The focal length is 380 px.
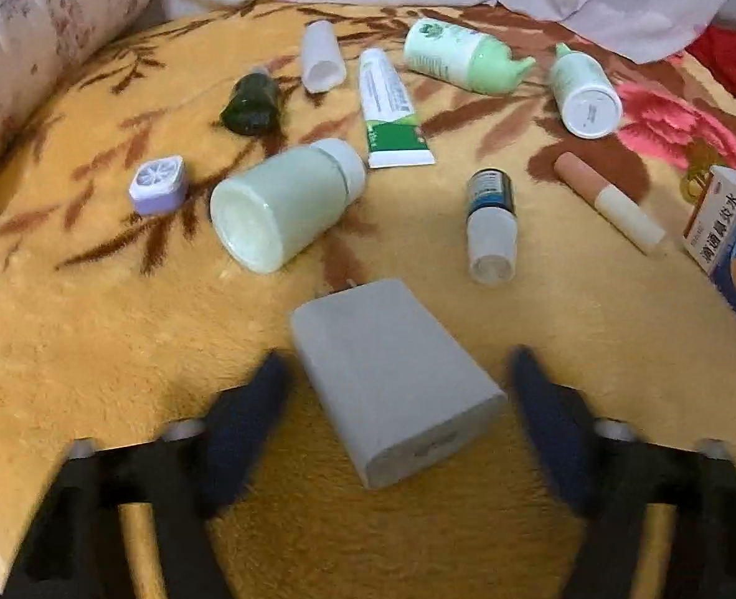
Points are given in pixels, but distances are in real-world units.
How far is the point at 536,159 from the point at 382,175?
0.10 meters

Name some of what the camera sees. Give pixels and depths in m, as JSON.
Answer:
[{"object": "green-white tube", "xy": [392, 117], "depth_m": 0.213}, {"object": "pale green bottle", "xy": [280, 210], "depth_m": 0.134}, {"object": "grey box", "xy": [392, 379], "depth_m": 0.090}, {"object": "small dropper bottle", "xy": [492, 223], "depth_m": 0.154}, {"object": "yellow blanket", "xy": [87, 354], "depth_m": 0.118}, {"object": "lilac cap", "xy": [159, 176], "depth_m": 0.177}]

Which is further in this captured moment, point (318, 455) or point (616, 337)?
point (616, 337)

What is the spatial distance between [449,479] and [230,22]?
20.38 inches

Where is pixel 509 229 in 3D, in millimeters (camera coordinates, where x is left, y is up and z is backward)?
(-60, 29, -152)

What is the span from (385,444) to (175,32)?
55.2 cm

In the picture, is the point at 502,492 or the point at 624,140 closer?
the point at 502,492

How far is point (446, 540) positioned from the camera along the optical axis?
8.1cm

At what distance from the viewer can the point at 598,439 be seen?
0.232 feet

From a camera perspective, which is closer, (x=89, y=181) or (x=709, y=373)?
(x=709, y=373)

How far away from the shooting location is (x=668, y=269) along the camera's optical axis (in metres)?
0.15

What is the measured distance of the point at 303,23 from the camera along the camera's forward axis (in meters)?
0.34

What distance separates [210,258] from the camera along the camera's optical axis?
15.7cm

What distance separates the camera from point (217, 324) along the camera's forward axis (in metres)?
0.13

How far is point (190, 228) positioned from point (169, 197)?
0.081 ft

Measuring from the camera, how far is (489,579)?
0.240 ft

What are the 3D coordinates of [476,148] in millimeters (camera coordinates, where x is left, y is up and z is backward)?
(-66, 92, -214)

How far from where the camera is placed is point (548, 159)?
21.2 cm
